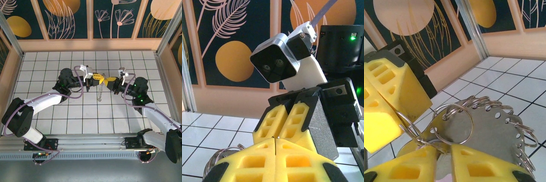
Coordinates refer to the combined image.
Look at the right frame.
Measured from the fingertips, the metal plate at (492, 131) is 4.9 centimeters away.
